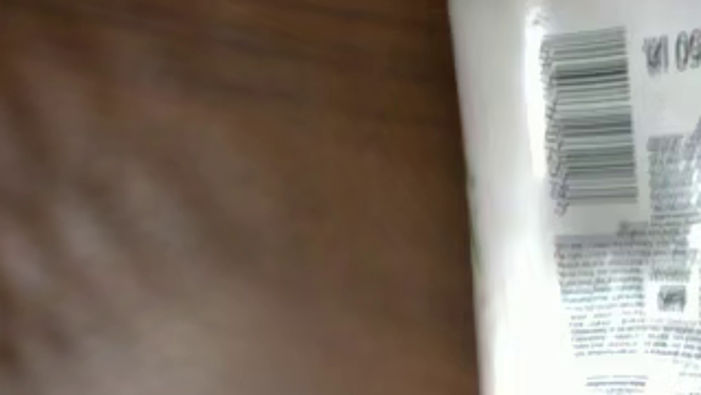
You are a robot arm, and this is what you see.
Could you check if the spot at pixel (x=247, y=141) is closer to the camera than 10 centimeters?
No
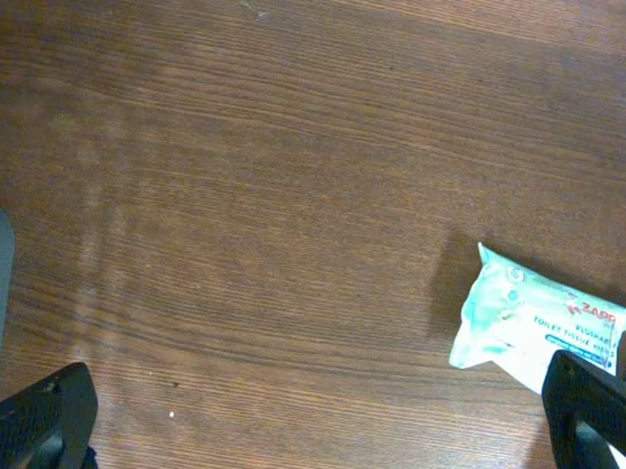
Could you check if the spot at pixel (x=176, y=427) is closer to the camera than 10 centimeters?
No
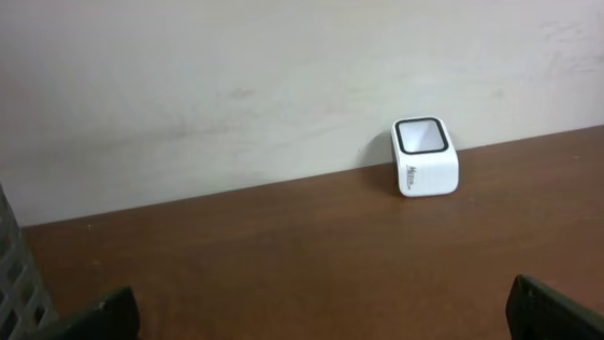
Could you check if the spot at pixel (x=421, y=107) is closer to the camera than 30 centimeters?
No
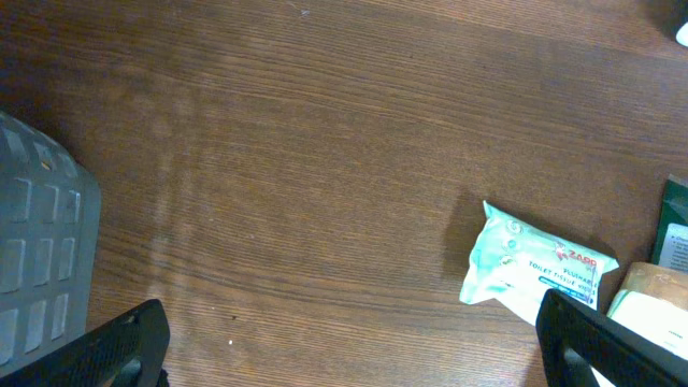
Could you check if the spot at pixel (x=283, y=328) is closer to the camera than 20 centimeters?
No
